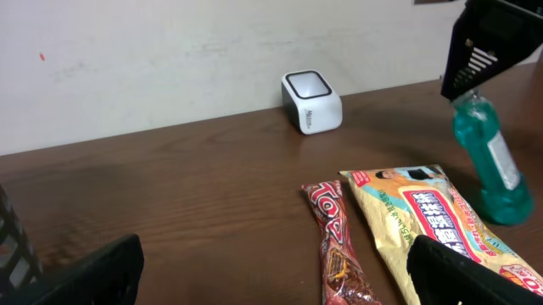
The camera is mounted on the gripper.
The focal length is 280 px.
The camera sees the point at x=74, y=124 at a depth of 548 mm.
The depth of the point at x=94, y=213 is 372 mm.
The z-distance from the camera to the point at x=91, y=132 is 563 mm.
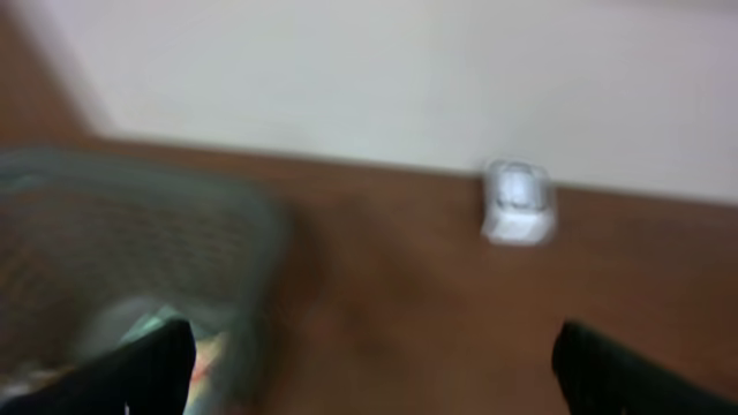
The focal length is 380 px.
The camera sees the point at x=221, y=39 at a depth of 591 mm.
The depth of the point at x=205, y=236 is 417 mm.
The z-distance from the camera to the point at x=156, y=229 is 423 mm.
